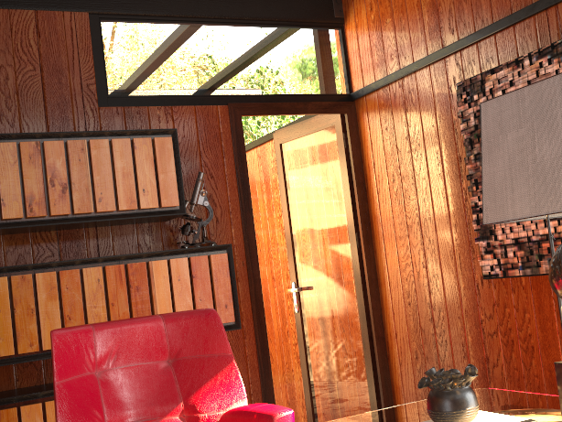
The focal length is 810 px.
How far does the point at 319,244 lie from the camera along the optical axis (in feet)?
15.4

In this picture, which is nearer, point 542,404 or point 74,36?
point 542,404

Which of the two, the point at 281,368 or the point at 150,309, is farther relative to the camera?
the point at 281,368

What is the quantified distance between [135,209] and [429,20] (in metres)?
1.61

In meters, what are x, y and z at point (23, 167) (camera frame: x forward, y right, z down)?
(3.36, -1.05, -0.18)

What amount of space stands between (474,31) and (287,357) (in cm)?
276

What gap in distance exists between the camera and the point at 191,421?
2.65 metres

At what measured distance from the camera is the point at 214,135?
4.07 meters

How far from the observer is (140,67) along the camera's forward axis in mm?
3976

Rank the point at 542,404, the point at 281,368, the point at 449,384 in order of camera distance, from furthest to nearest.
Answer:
the point at 281,368, the point at 542,404, the point at 449,384

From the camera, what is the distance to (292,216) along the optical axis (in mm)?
4901

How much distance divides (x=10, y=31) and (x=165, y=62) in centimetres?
73

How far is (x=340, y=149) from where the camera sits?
176 inches

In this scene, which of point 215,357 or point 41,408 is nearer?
point 215,357

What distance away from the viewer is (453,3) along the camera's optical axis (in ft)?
11.9

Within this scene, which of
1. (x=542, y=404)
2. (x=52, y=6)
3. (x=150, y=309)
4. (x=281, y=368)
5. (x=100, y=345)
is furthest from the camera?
(x=281, y=368)

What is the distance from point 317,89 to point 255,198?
1.52m

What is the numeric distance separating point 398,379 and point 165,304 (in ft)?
4.64

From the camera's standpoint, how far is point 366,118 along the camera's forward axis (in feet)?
14.3

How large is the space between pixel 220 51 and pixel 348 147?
0.88 metres

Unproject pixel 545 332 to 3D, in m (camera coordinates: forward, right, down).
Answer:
(3.25, 1.07, 0.49)

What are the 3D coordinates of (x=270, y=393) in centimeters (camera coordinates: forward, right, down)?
(402, -5, 90)

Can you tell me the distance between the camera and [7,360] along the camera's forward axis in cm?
327
